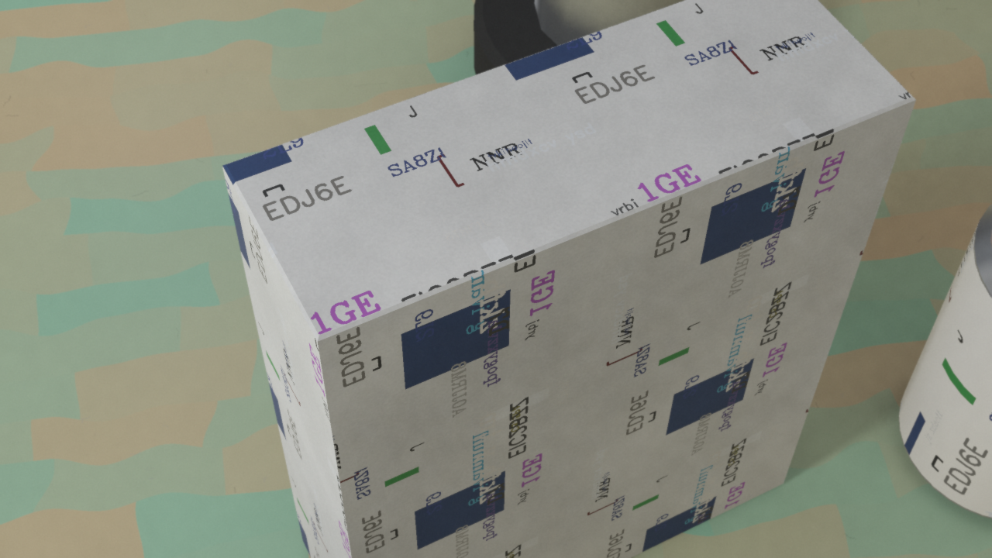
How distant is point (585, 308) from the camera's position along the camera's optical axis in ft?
1.164

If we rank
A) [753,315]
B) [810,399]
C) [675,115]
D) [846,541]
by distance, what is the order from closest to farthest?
[675,115] → [753,315] → [810,399] → [846,541]

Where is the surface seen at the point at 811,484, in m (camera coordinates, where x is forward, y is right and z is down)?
(0.514, 0.116, 0.076)

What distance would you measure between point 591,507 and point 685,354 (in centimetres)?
7.3

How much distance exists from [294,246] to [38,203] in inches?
12.12

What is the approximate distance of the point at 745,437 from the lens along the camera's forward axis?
1.527 ft

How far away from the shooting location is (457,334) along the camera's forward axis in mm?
335

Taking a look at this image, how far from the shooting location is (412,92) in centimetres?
63.7

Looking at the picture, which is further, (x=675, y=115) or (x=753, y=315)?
(x=753, y=315)

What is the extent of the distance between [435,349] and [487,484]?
0.257ft

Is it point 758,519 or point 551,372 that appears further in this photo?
point 758,519

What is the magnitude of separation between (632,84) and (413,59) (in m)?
0.305

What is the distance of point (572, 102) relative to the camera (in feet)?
1.164

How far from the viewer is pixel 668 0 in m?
0.572

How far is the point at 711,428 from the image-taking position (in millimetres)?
447

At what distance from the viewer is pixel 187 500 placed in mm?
508

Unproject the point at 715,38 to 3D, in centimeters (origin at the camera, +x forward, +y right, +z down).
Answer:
(37.0, 5.8, -6.4)
